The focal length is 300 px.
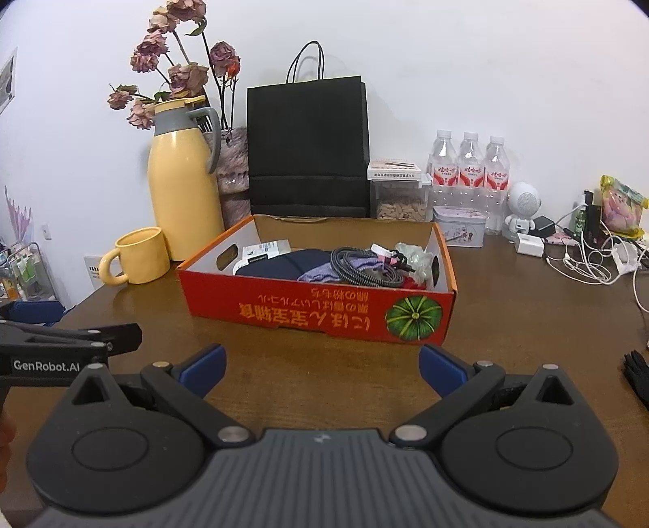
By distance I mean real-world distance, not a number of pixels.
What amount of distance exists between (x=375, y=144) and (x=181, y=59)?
57.9 centimetres

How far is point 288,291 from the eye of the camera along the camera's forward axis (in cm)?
31.4

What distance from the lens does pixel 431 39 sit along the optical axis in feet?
1.589

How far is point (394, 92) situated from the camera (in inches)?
22.27

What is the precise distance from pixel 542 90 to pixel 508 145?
17.5cm

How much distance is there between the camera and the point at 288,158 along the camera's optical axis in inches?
22.98

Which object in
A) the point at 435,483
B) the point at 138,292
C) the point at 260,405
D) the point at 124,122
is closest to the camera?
the point at 435,483

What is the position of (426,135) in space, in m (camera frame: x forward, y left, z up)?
(0.593, -0.226, 0.301)

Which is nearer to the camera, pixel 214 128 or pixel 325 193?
pixel 214 128

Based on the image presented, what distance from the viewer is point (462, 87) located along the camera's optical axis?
0.520 m

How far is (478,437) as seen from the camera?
5.0 cm

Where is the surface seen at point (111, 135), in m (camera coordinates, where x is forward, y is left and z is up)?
(0.754, 0.715, 0.460)

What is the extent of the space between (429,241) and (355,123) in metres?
0.255

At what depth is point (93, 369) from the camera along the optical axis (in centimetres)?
6.9

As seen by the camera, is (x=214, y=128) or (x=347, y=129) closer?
(x=214, y=128)

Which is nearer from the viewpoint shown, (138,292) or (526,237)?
(138,292)

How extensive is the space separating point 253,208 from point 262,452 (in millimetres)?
638

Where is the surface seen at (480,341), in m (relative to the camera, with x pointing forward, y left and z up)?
(0.307, -0.179, -0.080)

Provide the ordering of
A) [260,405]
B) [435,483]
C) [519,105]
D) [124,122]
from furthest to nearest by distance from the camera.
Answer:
1. [124,122]
2. [519,105]
3. [260,405]
4. [435,483]

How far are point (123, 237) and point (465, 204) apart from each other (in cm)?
69.6

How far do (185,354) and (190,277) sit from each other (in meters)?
0.093

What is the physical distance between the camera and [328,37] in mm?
534

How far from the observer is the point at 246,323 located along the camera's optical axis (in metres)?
0.357
